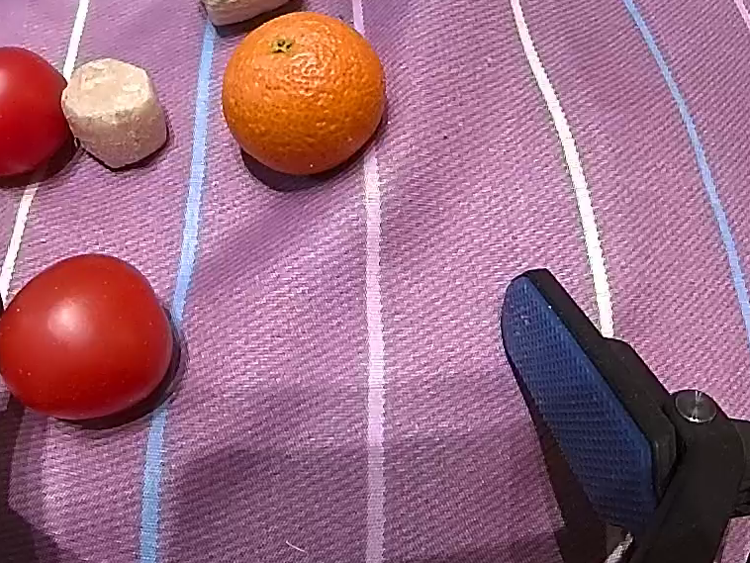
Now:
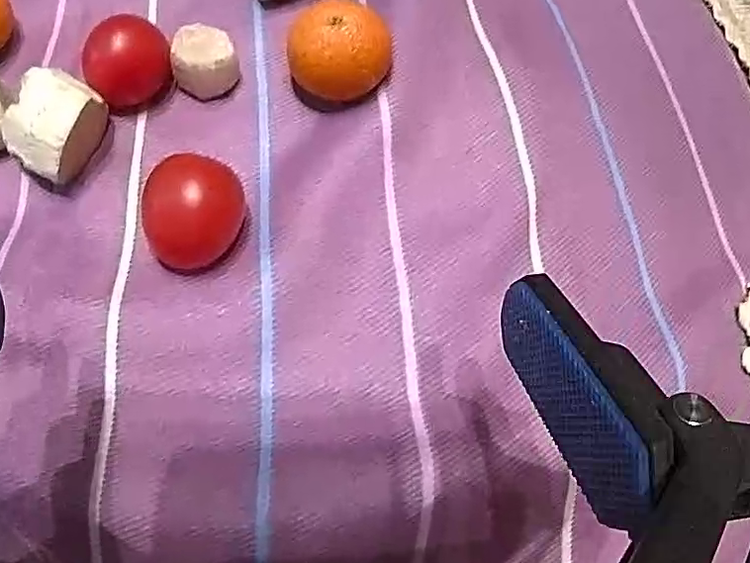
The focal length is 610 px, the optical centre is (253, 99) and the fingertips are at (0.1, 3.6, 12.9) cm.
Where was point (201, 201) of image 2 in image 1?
[73, 328]
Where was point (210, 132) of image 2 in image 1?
[117, 215]
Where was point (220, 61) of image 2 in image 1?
[125, 114]
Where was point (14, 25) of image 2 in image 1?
out of view
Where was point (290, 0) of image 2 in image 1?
[256, 22]
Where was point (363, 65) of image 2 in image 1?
[326, 115]
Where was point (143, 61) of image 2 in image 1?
[24, 113]
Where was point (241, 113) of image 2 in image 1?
[166, 187]
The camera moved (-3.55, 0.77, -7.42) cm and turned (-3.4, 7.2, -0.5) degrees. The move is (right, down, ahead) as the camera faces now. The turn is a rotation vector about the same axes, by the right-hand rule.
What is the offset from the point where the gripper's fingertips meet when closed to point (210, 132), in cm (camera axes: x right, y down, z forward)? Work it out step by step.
In image 1: (117, 215)
Lens distortion: small
Without the rotation = (117, 215) rotated by (3.4, -7.2, 0.5) degrees = (35, 180)
Shift in x = 35 − 210 = -175 px
Pixels from centre = 35 − 253 = -218 px
Depth = (focal length × move right − pixels from centre × move ahead) ÷ shift = (610 × (-3.55) − (-218) × (-7.42)) ÷ (-175) = (-2165.5 − 1617.56) ÷ (-175) = -3783.06 ÷ (-175) = 21.6 cm
Right of the camera = (x − centre x) × depth ÷ focal length = (210 − 253) × 21.6 ÷ 610 = -1.5 cm
Down from the camera = (y − centre y) × depth ÷ focal length = (132 − 99) × 21.6 ÷ 610 = 1.2 cm
From the fingertips = (right, down, depth) − fingertips = (-1.5, 1.2, 21.6) − (0.1, 3.6, 12.9) = (-1.6, -2.4, 8.7) cm
Would closing now pinch that exact spot? no
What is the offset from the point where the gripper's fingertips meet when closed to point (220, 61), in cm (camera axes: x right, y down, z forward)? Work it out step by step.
In image 1: (125, 114)
Lens distortion: small
Without the rotation = (125, 114) rotated by (3.4, -7.2, 0.5) degrees = (42, 76)
Shift in x = 42 − 220 = -178 px
Pixels from centre = 42 − 253 = -211 px
Depth = (focal length × move right − pixels from centre × move ahead) ÷ shift = (610 × (-3.55) − (-211) × (-7.42)) ÷ (-178) = (-2165.5 − 1565.62) ÷ (-178) = -3731.12 ÷ (-178) = 21.0 cm
Right of the camera = (x − centre x) × depth ÷ focal length = (220 − 253) × 21.0 ÷ 610 = -1.1 cm
Down from the camera = (y − centre y) × depth ÷ focal length = (61 − 99) × 21.0 ÷ 610 = -1.3 cm
From the fingertips = (right, down, depth) − fingertips = (-1.1, -1.3, 21.0) − (0.1, 3.6, 12.9) = (-1.2, -4.9, 8.1) cm
Would closing now pinch that exact spot? no
